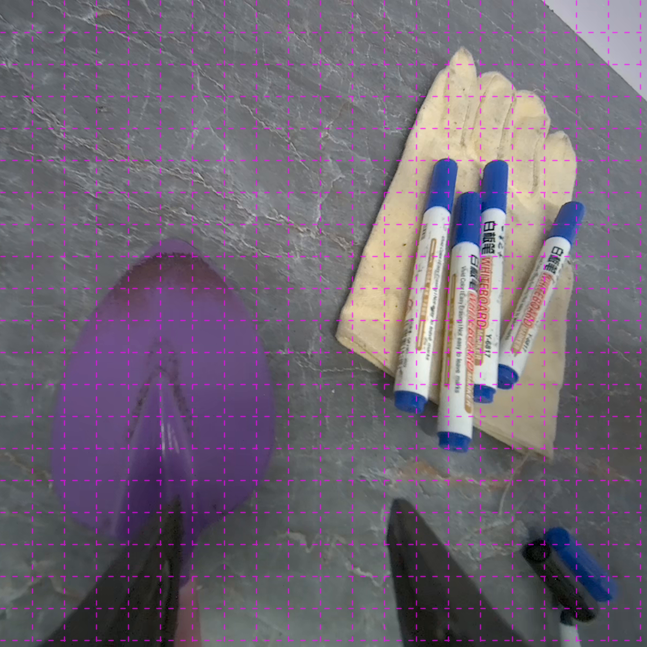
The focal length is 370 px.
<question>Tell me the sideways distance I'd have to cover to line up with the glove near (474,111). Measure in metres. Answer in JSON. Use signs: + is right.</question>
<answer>{"right_m": 0.135}</answer>
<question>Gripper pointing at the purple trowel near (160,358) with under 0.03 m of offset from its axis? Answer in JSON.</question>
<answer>{"value": false}</answer>
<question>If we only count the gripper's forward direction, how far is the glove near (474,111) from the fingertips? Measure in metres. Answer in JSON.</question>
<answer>{"value_m": 0.212}</answer>
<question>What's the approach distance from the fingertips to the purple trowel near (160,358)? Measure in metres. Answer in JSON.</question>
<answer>{"value_m": 0.041}</answer>
